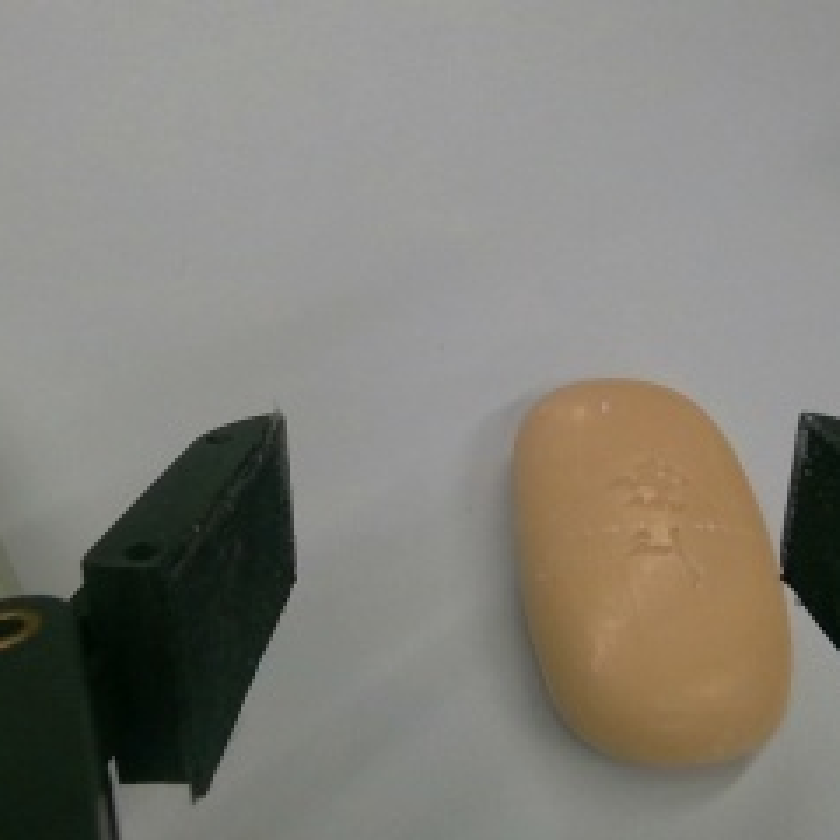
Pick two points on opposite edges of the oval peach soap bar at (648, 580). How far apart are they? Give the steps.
Physical span ≈ 8.8 cm
Edges: (604, 380), (690, 766)
Span in pixels = √((690 - 604)² + (766 - 380)²) = 395 px
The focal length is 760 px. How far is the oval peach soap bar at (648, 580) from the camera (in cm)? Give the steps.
Depth = focal length · physical span / span in pixels = 760 · 8.8 / 395 = 16.9 cm
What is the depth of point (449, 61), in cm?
30.5
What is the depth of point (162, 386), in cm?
20.0
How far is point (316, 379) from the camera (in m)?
0.207
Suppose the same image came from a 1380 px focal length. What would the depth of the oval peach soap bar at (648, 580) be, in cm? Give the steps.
Depth = focal length · physical span / span in pixels = 1380 · 8.8 / 395 = 30.7 cm
